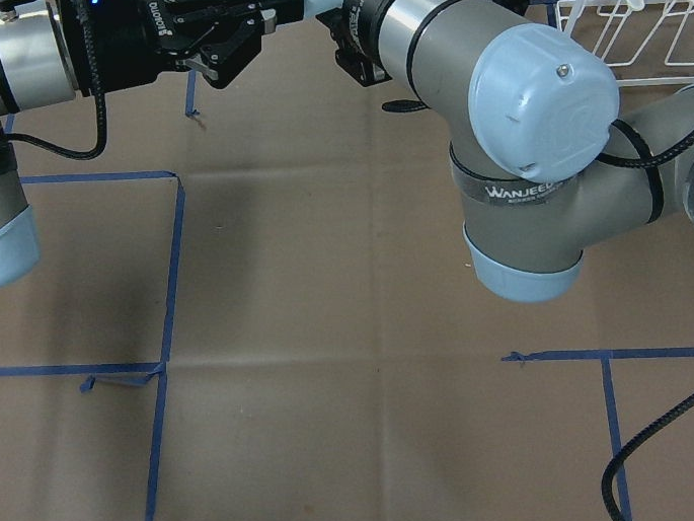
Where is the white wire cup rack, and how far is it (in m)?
(689, 15), 0.949 m
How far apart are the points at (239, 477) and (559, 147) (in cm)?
54.7
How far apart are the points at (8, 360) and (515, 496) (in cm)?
57.6
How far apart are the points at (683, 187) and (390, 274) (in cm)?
43.7
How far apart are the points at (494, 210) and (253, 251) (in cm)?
47.0
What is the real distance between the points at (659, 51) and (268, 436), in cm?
67.7
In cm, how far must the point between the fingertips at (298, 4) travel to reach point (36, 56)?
20.5
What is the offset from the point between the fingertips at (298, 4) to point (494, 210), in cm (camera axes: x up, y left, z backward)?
-16.2, -13.3, 15.2
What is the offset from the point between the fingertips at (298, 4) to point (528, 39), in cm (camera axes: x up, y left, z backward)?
-6.9, -13.9, 21.0
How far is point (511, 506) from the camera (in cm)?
71.8
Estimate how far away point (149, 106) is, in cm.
94.2
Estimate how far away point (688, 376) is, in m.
0.759
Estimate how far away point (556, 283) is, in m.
0.469
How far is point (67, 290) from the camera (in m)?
0.837
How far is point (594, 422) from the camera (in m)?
0.749
